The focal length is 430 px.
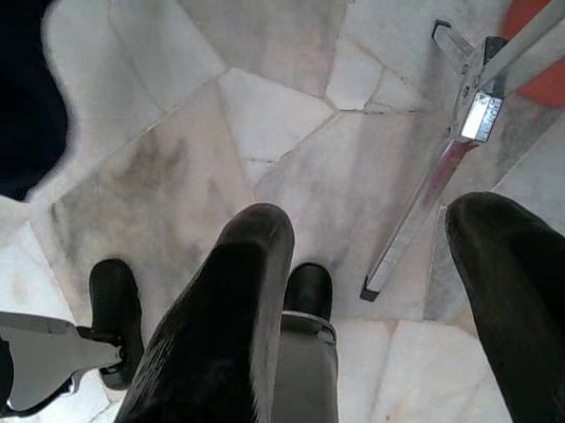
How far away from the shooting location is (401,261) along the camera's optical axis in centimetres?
60.9

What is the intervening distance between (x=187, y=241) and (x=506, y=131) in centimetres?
49.1

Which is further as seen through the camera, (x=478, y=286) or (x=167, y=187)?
(x=167, y=187)

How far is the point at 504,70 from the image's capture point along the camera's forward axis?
0.26 metres

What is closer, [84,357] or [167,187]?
[84,357]

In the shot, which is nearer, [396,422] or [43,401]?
[43,401]

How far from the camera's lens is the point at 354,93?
1.992ft

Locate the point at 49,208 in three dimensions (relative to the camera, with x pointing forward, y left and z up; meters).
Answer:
(0.656, 0.353, 0.005)

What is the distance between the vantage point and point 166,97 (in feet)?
2.08

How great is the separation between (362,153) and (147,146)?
1.046ft

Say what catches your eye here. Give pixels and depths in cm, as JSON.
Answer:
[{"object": "marble floor", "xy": [280, 77], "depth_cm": 61.7}]

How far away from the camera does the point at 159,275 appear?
2.118 ft

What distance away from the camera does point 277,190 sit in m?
0.62

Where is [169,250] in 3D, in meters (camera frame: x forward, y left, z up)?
(0.642, 0.167, -0.057)

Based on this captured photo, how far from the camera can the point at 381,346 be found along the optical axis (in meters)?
0.62

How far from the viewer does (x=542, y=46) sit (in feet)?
0.71

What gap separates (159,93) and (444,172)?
440 mm

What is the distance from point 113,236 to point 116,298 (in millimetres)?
93
